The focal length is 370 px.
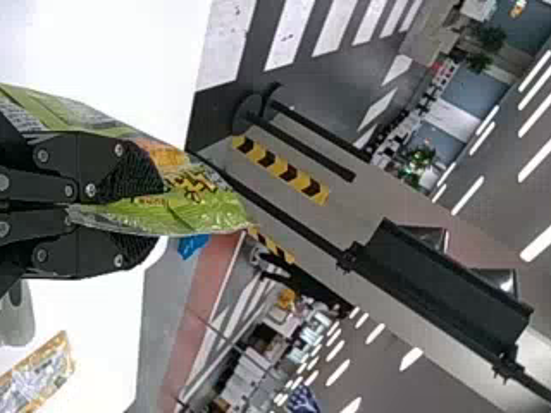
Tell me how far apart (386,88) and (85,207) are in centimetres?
745.9

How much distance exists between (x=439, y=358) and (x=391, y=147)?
811.9 centimetres

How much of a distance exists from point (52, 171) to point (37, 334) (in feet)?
2.210

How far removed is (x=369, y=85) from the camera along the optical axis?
5573 millimetres

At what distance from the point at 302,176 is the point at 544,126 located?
5861mm

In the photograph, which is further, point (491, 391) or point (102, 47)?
point (491, 391)

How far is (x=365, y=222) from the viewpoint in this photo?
2481mm

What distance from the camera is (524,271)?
2.630 meters

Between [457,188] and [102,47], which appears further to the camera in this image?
[457,188]

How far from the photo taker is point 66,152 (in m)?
0.170

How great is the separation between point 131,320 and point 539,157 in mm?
6221

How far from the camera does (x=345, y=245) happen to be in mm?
2597

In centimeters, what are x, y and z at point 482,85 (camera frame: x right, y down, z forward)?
(717.8, -420.8, 1270.8)

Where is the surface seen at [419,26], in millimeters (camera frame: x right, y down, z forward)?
(2264, -2839, 5797)

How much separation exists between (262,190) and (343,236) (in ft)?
2.226

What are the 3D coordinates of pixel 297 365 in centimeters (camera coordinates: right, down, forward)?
(73.5, 541.9, 1267.3)

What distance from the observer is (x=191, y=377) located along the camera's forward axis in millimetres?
7199

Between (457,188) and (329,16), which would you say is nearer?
(329,16)

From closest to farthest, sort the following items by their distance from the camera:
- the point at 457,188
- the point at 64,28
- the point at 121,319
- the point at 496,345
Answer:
the point at 64,28 → the point at 121,319 → the point at 496,345 → the point at 457,188

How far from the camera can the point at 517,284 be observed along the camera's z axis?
1.703 meters

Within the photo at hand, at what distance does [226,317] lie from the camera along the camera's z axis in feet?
21.622

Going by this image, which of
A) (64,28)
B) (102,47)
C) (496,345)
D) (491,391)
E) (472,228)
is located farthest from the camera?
(472,228)

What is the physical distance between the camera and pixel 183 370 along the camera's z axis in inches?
240.51
